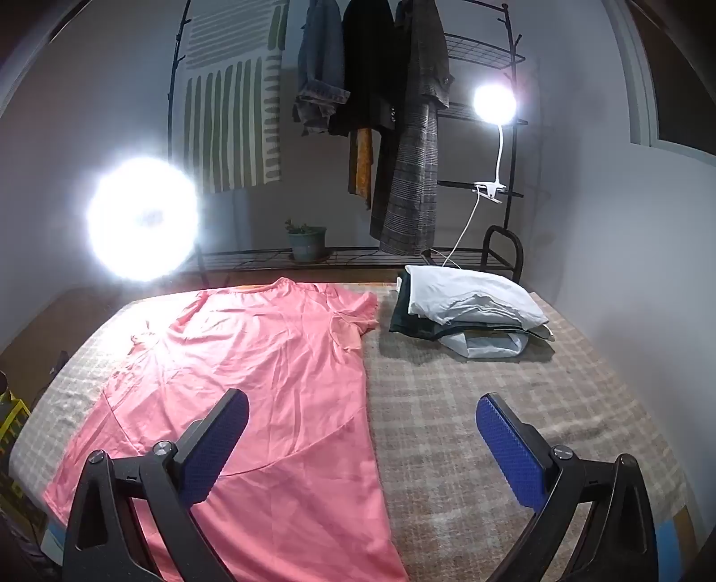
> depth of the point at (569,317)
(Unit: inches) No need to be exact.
39 in.
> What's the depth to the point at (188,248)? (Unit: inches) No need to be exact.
26 in.
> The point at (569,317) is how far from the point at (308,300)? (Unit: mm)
1123 mm.
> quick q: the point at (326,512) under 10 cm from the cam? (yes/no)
No.
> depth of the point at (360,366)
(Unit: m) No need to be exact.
0.40 m.
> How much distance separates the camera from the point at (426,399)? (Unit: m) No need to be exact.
0.35 m.
